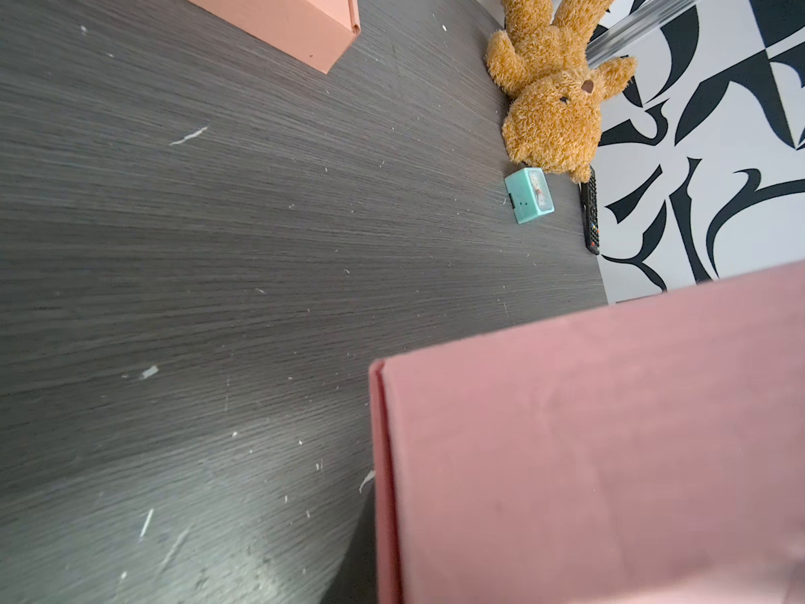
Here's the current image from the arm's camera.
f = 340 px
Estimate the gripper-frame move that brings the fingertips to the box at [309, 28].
6.5 cm to the left, 13.2 cm up, 21.4 cm forward.
